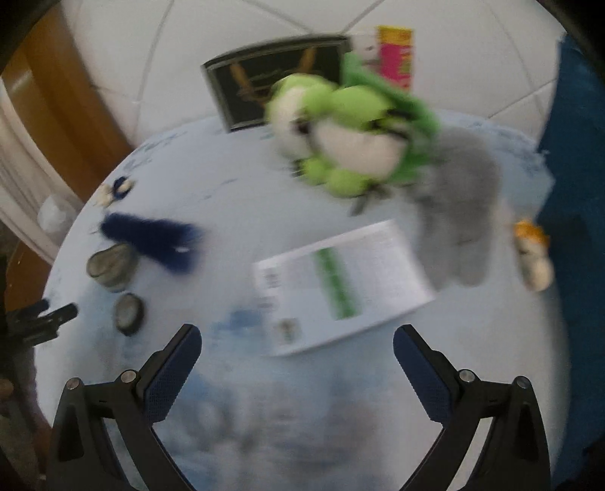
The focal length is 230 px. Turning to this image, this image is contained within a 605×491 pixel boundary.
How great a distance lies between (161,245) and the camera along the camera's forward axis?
0.953 feet

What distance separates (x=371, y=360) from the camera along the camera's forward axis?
190mm

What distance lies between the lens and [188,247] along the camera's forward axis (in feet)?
0.911

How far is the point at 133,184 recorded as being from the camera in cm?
44.5

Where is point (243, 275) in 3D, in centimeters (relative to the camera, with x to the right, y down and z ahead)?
(-6.1, 2.0, 26.0)

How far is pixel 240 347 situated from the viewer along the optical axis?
0.218 metres

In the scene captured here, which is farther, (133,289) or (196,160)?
(196,160)

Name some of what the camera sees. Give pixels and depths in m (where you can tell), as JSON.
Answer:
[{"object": "green frog plush", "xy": [348, 132], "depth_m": 0.212}, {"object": "blue container", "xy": [567, 150]}, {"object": "flat booklet", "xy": [340, 286], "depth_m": 0.221}, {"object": "grey plush", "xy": [459, 208], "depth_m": 0.182}]

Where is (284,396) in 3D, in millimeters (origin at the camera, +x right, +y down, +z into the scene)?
(-11, 127, 187)

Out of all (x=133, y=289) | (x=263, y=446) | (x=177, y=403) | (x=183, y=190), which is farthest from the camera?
(x=183, y=190)

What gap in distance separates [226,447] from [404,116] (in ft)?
1.208

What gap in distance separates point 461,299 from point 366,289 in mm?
107

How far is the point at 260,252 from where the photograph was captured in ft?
0.893

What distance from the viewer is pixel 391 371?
181 millimetres

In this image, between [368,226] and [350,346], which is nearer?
[350,346]

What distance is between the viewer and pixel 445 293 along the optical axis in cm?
20.5

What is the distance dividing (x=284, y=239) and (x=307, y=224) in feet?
0.112

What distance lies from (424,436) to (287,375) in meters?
0.146
